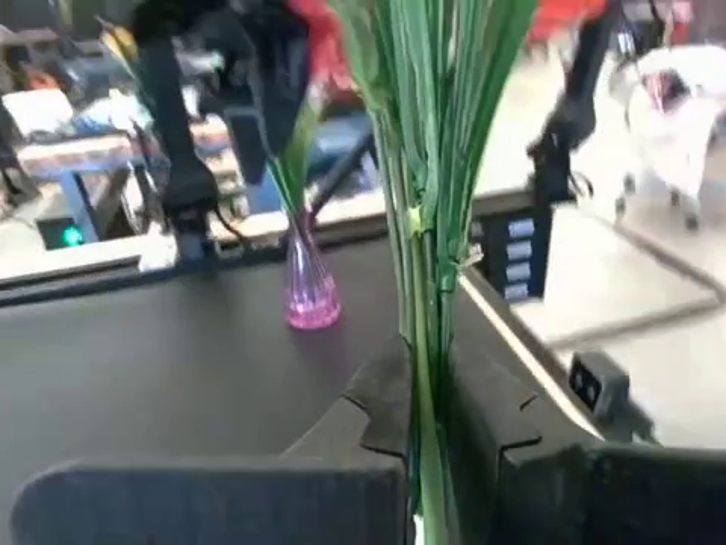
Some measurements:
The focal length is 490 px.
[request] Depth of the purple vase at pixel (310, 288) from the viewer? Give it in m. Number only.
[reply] 0.587
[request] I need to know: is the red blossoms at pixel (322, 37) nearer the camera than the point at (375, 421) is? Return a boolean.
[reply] false
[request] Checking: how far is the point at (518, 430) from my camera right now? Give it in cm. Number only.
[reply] 6.4
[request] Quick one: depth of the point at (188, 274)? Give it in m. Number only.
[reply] 0.746
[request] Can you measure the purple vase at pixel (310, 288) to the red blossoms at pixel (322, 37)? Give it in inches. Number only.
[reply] 13.2
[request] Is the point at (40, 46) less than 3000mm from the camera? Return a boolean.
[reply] false
